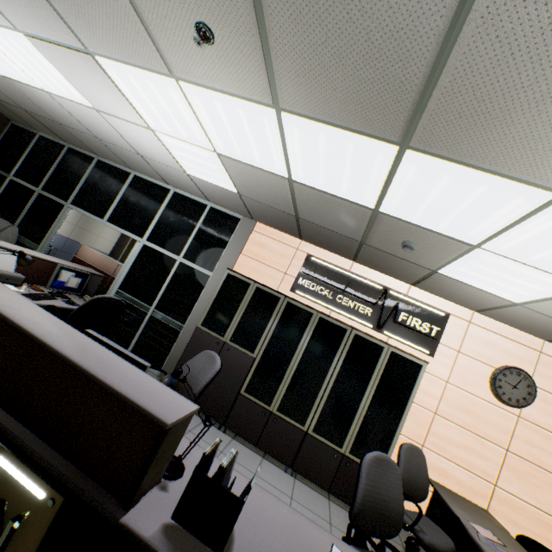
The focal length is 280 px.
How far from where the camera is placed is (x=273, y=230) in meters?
5.18

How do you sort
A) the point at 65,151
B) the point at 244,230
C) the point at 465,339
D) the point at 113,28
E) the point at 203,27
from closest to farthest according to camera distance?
the point at 203,27, the point at 113,28, the point at 465,339, the point at 244,230, the point at 65,151

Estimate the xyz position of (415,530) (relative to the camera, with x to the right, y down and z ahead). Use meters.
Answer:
(1.36, 2.49, 2.70)

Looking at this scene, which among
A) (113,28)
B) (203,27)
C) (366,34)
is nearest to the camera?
(366,34)

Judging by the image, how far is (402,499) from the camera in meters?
2.28

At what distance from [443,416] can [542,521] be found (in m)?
1.64

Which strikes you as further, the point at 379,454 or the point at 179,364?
the point at 179,364

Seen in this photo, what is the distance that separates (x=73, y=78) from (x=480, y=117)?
418cm

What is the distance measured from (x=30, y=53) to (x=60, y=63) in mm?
478

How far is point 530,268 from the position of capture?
258 centimetres

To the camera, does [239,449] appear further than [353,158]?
Yes

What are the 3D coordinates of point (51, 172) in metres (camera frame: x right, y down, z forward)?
(-5.16, -2.39, 6.34)

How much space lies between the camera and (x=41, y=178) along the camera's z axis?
251 inches

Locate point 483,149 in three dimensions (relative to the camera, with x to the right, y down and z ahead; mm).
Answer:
(1254, -764, 1668)

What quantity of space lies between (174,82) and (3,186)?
22.4ft

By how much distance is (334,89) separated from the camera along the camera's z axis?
1.76 m

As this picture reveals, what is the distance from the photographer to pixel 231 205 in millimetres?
5039

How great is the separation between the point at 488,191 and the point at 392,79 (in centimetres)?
107

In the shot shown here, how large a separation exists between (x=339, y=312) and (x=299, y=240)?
1.48m

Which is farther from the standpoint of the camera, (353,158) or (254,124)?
(254,124)

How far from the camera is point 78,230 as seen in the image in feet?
31.8

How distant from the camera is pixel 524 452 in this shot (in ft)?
12.7

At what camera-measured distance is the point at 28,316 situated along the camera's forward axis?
1618 mm
